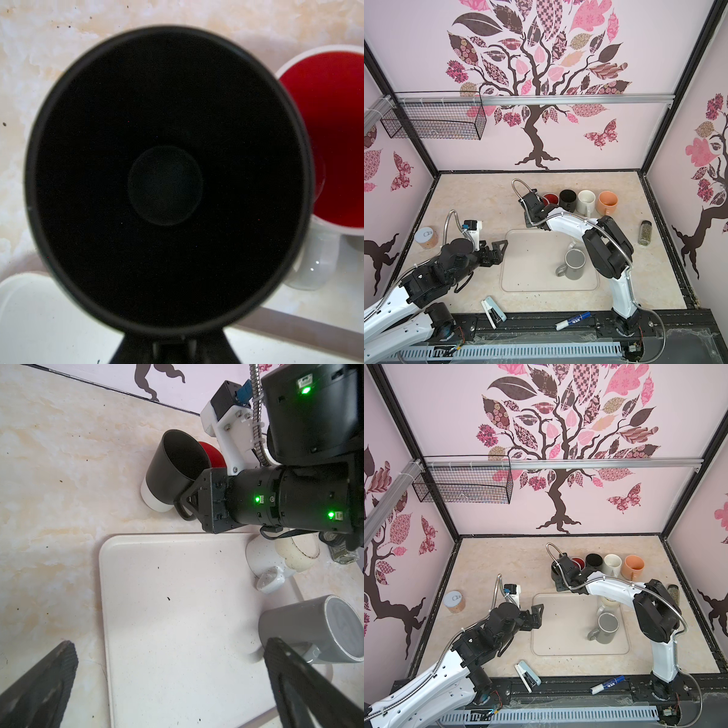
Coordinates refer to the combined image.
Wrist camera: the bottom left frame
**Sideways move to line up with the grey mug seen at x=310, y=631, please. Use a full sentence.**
The side-to-side move that centers the gripper on the grey mug seen at x=310, y=631 is 187 millimetres right.

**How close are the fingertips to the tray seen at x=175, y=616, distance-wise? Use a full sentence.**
Measured at the fingertips, my distance to the tray seen at x=175, y=616 is 212 millimetres.

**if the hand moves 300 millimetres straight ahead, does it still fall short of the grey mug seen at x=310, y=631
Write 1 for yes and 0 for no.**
0

